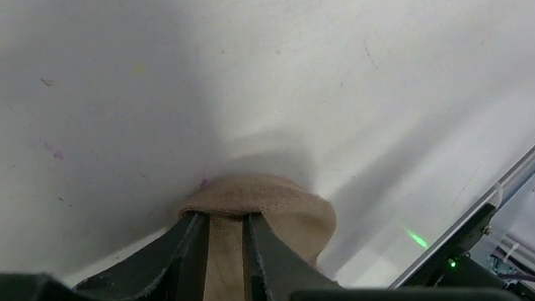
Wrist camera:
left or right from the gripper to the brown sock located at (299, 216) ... Right
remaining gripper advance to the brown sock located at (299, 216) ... 0.3 in
